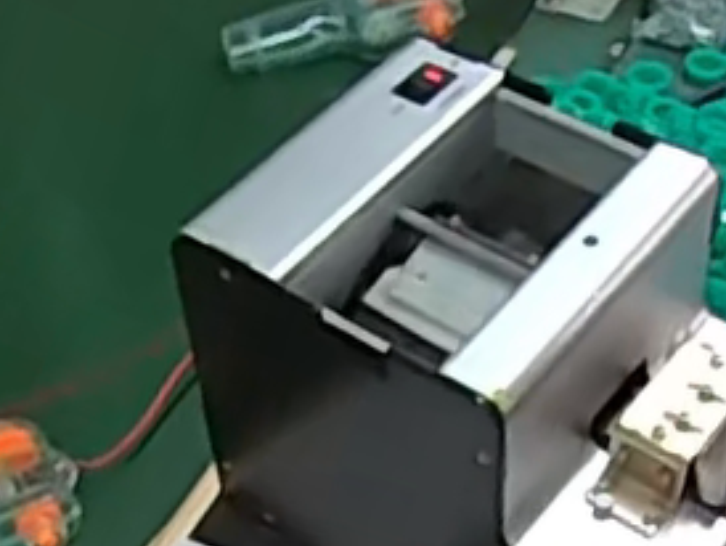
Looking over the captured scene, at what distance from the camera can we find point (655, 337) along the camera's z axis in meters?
0.513

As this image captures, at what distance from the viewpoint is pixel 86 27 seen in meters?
1.064

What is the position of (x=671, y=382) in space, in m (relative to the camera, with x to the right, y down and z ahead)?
(0.097, 0.035, 0.476)

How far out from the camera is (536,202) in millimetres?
540

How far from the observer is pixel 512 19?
795 mm

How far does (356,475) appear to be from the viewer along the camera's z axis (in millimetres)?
572

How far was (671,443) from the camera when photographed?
18.09 inches

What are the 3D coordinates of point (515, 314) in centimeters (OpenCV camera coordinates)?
(4.4, 1.2, 44.3)

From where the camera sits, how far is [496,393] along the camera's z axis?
0.421 meters

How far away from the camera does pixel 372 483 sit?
0.571 metres

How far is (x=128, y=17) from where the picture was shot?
3.545ft

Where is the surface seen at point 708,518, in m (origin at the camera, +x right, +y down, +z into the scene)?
(0.108, 0.077, 0.471)

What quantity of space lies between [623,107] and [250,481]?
27.5 centimetres
